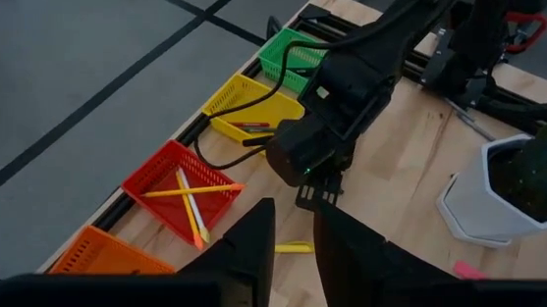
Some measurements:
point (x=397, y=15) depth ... 0.3 meters
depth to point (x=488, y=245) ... 0.5 meters
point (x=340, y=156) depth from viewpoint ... 0.4 meters
